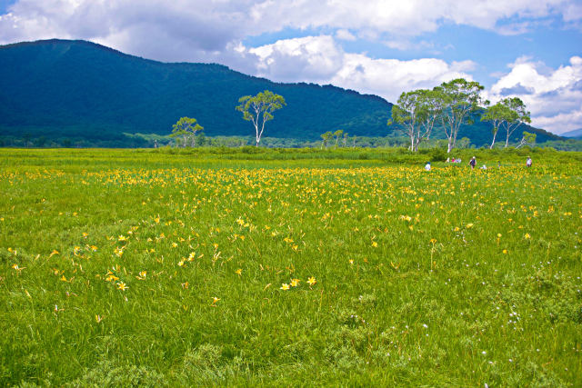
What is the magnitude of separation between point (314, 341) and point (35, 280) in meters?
4.43

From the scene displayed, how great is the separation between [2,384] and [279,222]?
204 inches

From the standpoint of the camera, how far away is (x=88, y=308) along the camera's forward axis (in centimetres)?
363

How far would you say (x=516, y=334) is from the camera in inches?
120

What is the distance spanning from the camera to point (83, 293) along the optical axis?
3998 mm

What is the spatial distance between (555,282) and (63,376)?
610 cm

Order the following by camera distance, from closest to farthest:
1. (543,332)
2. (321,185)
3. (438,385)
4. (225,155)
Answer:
(438,385), (543,332), (321,185), (225,155)

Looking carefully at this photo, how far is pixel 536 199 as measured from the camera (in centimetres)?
952

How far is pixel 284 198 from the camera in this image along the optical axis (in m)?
10.0

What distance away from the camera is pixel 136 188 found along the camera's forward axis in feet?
40.9

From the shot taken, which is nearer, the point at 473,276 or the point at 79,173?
the point at 473,276

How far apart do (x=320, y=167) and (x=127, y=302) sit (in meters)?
32.2

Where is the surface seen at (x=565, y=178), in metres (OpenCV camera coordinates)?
(16.50, -0.93, 17.25)

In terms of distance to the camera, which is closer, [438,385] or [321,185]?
[438,385]

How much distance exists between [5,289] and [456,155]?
6383 centimetres

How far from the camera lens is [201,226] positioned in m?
6.79

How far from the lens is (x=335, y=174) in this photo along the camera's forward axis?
18.8 m

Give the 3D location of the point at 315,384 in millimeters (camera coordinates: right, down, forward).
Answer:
(218, 1730, 2598)

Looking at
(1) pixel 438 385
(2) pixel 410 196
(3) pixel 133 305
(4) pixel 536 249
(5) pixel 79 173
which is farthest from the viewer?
(5) pixel 79 173

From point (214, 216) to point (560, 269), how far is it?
7.10 metres

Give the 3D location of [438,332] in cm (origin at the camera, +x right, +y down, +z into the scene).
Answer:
(163, 153, 317)

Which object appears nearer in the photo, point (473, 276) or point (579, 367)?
point (579, 367)

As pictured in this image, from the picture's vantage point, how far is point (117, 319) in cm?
348
